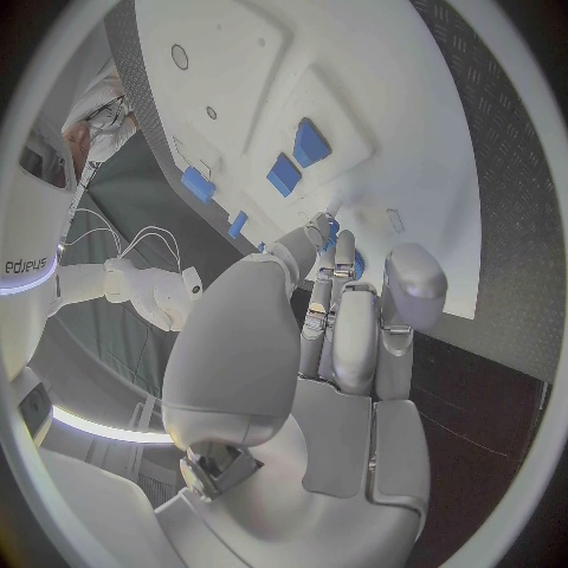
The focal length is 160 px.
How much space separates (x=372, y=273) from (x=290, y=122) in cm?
15.5

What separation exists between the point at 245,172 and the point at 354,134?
0.445 feet

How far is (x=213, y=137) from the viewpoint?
14.0cm

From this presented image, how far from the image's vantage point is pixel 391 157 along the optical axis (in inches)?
2.74

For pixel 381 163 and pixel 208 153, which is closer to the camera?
pixel 381 163

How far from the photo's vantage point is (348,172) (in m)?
0.097

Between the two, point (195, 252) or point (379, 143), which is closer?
point (379, 143)

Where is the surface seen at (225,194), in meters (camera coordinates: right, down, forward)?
(-0.111, -0.131, 0.261)

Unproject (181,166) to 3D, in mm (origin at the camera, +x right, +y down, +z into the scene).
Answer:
(-235, -212, 277)

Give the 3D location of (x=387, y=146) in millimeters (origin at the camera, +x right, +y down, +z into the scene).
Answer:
(55, -61, 66)

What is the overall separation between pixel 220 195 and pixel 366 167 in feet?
0.915

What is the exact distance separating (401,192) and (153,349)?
62.60 inches

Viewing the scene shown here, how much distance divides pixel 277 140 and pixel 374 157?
0.070 m

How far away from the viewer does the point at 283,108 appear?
0.259ft

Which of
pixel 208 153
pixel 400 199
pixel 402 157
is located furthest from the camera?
pixel 208 153

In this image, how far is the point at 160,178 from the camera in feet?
3.044

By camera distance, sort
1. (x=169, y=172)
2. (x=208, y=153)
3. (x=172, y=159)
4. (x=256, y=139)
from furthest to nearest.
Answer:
(x=169, y=172), (x=172, y=159), (x=208, y=153), (x=256, y=139)

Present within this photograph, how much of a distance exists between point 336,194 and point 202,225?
128.9 centimetres

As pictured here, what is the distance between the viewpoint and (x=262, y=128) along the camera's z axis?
0.337ft

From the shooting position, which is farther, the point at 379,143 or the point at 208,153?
the point at 208,153

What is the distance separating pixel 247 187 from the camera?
195 millimetres

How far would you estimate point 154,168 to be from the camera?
890 millimetres

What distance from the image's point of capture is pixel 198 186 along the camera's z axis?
0.242 meters
